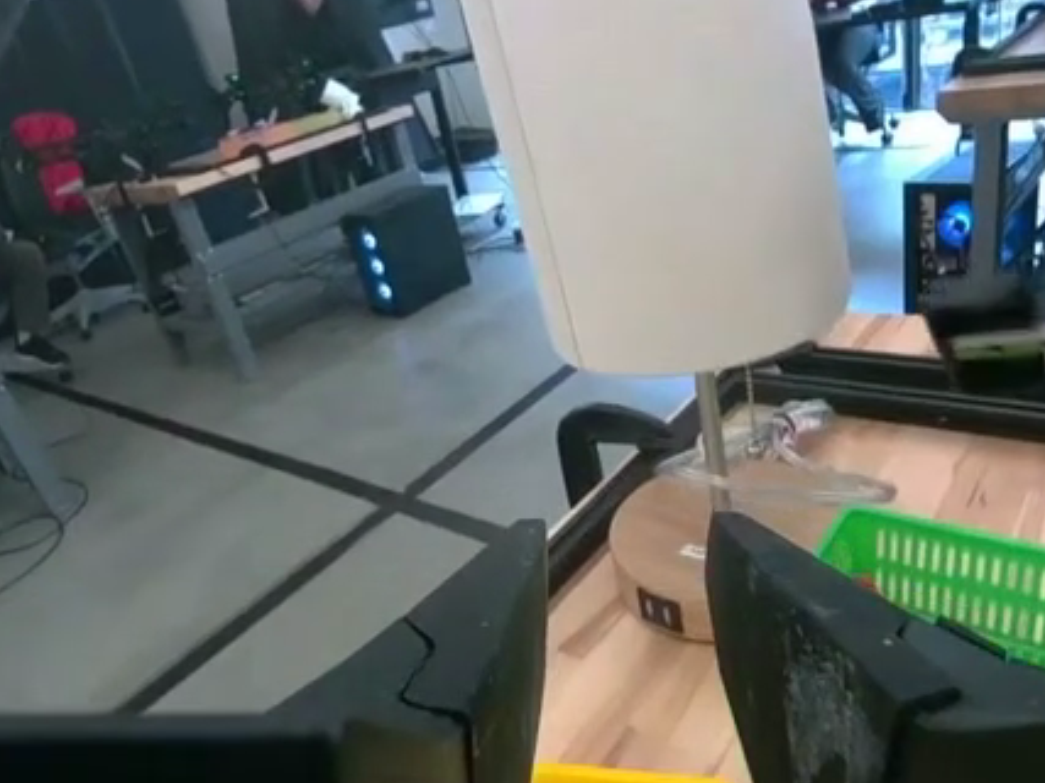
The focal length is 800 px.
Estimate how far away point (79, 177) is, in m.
3.702
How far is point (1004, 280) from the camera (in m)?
0.291
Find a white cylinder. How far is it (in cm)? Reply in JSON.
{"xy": [647, 57], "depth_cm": 30.5}
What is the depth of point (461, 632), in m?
0.071
